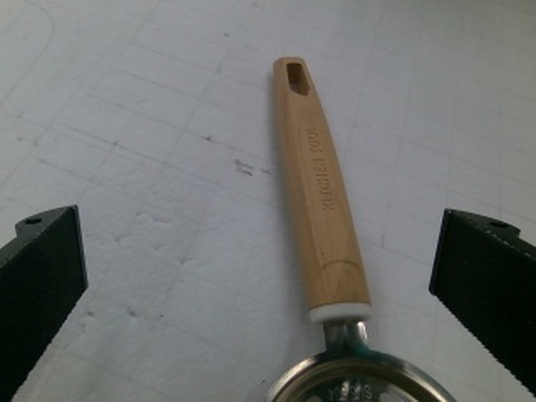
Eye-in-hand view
<question>Planning a pinch grasp on the wooden handle at column 324, row 226: how wide is it?</question>
<answer>Around 2 cm</answer>
<question>Camera distance of the wooden handle at column 324, row 226?</question>
<answer>Around 13 cm</answer>
